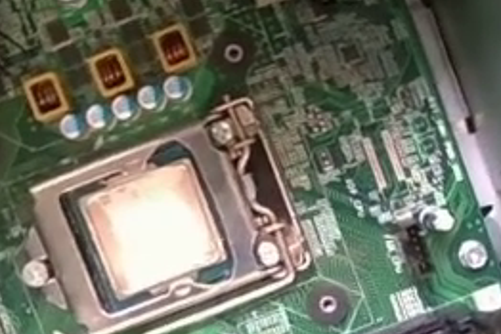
Looking at this photo, what's the depth of the processor socket seen at (169, 233)? -> Approx. 207 millimetres
how long is the processor socket seen at (169, 233) -> Approx. 73 millimetres
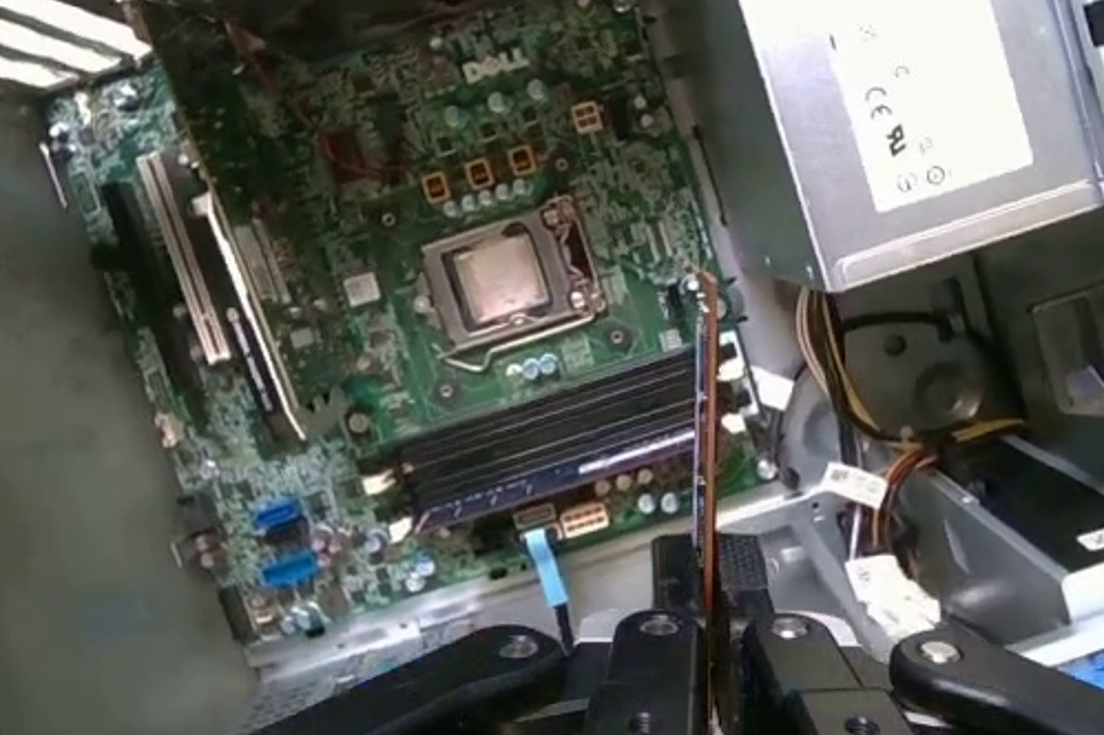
Looking at this photo, what's the depth of the motherboard? -> Approx. 364 millimetres
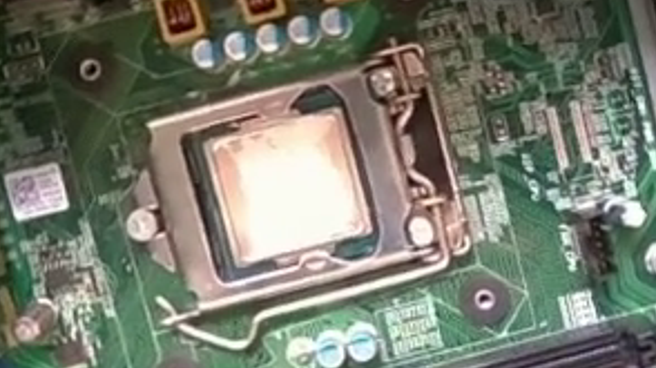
Looking at this photo, what's the depth of the processor socket seen at (295, 190)? -> Approx. 202 millimetres
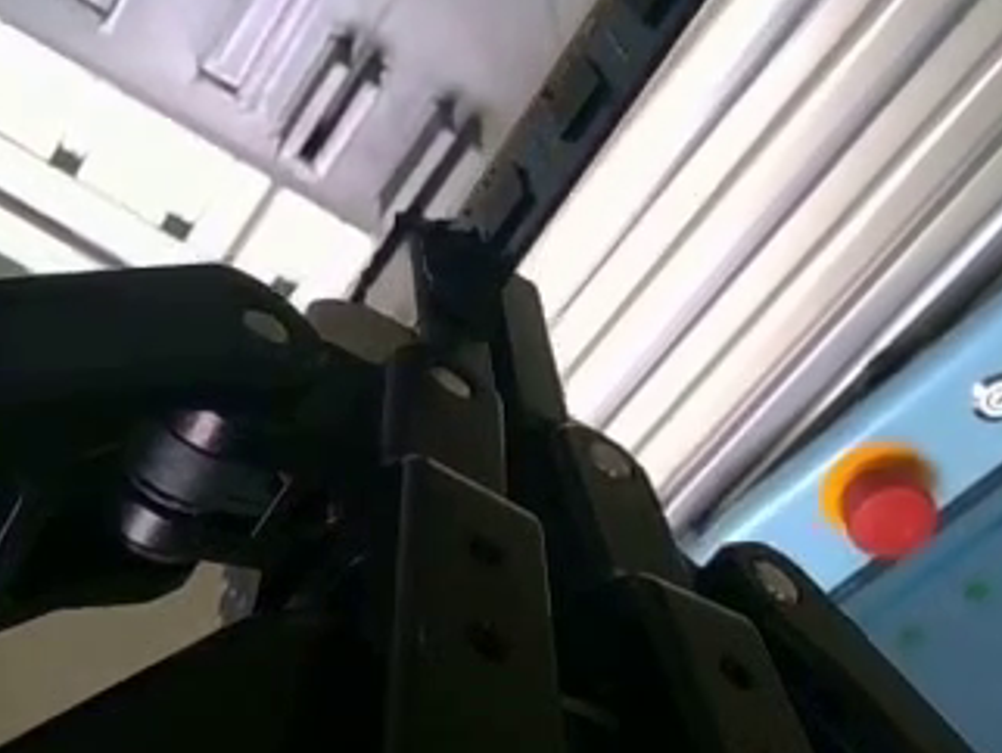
Looking at this photo, what's the depth of the red button? -> Approx. 389 millimetres
